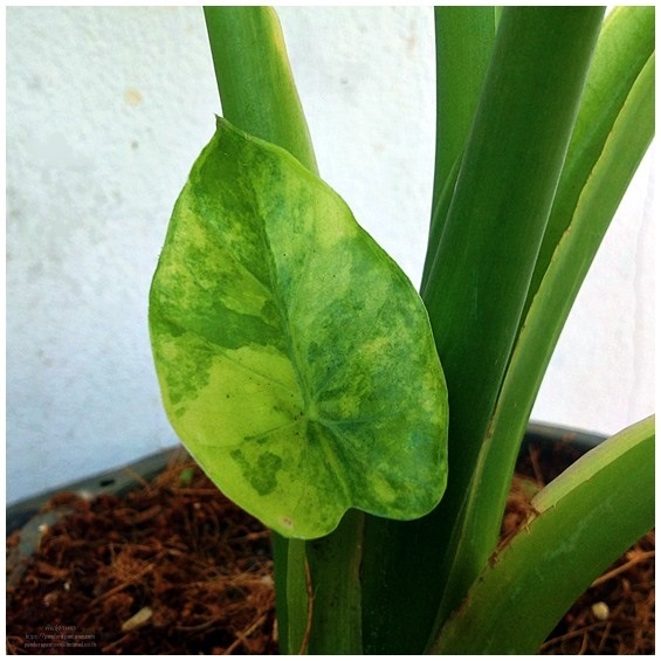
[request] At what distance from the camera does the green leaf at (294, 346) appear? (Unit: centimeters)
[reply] roughly 35.7 cm
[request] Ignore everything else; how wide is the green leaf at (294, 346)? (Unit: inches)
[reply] roughly 3.4 in
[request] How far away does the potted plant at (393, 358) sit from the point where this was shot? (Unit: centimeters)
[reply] roughly 34.9 cm
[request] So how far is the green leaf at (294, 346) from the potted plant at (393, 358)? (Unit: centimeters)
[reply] roughly 3.3 cm
